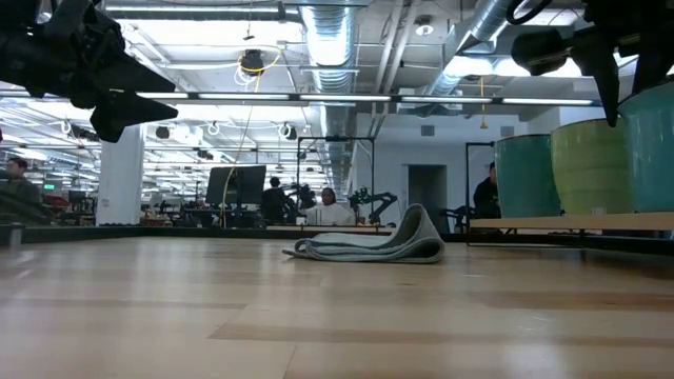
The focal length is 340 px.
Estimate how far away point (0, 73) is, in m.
0.353
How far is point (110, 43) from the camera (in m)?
0.359
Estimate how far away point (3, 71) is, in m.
0.352
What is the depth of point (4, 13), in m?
0.357
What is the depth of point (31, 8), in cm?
36.9
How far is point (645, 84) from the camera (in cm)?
29.0
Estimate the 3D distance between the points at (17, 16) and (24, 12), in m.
0.012
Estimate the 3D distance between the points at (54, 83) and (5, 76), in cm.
4.6
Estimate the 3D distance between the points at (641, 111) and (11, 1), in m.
0.615
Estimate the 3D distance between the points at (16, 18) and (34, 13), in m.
0.017
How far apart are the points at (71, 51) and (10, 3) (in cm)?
12.3
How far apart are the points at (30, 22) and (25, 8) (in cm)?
2.0
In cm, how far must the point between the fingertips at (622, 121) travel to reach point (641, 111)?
1.5
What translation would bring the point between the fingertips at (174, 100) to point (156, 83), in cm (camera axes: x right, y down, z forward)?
-0.4, -1.0, -3.3
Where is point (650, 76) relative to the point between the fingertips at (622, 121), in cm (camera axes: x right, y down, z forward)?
0.9, -3.5, -1.7
